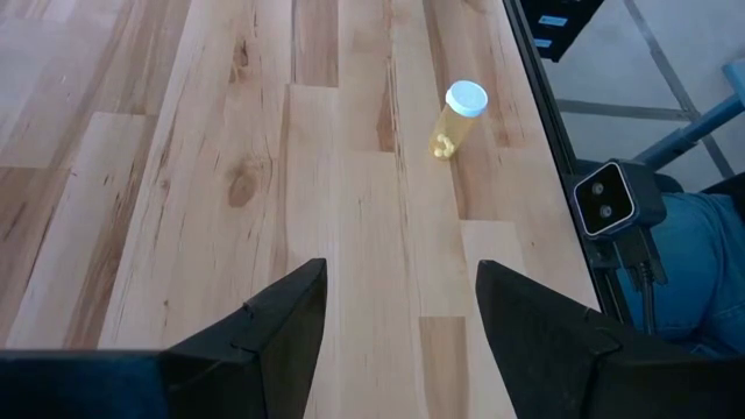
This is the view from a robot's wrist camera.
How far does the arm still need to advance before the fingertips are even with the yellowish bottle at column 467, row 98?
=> 16.5 centimetres
